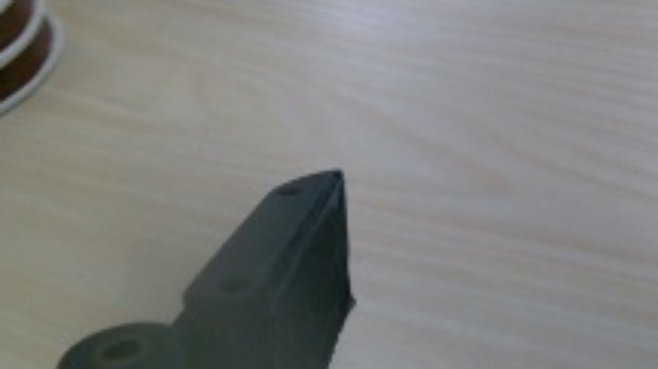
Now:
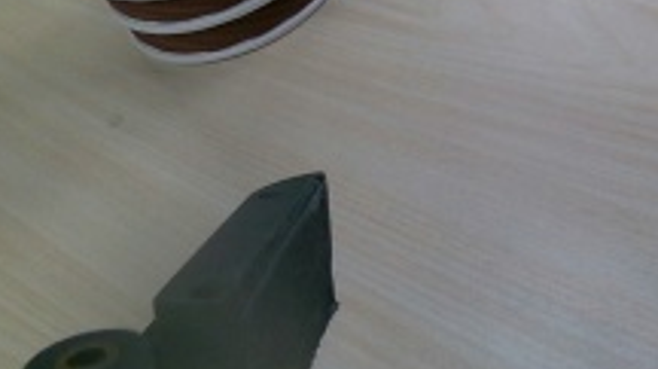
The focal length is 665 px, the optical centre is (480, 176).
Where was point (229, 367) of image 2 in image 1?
on the gripper
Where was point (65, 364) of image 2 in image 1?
on the gripper
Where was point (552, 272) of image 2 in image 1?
hidden
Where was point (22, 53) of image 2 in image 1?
out of view
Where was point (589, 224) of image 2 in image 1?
hidden
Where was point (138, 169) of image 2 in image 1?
out of view
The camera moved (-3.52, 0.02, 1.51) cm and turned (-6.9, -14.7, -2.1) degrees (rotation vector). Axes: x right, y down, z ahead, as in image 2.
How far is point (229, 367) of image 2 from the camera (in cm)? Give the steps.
In image 1: it moves with the camera, so can't triangulate
Depth by eye ≈ 6.8 cm
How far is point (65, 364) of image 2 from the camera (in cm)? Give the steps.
In image 1: it moves with the camera, so can't triangulate
Depth by eye ≈ 6.1 cm
